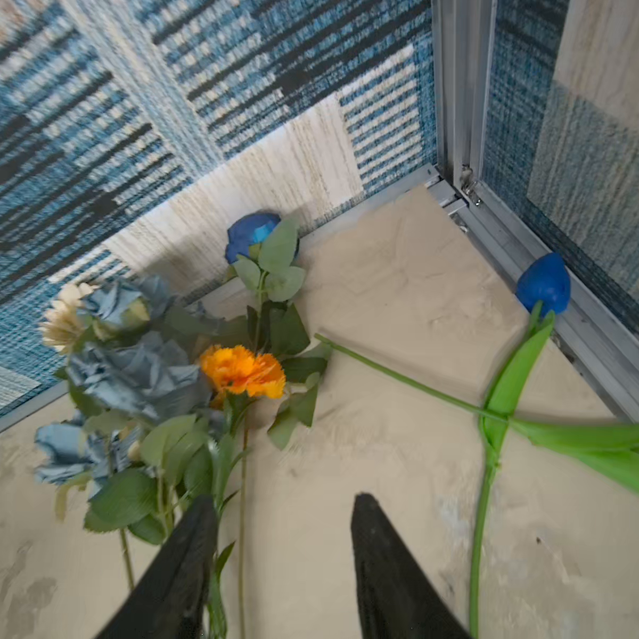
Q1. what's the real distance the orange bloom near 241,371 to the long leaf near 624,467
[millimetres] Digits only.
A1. 248

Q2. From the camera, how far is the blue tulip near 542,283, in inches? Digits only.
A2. 10.5

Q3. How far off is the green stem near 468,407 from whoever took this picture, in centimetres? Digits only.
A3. 26.2

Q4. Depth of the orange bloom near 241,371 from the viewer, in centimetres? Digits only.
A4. 27.1

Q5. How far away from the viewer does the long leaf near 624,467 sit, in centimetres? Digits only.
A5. 21.6

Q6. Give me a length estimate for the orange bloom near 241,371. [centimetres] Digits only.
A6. 6.4

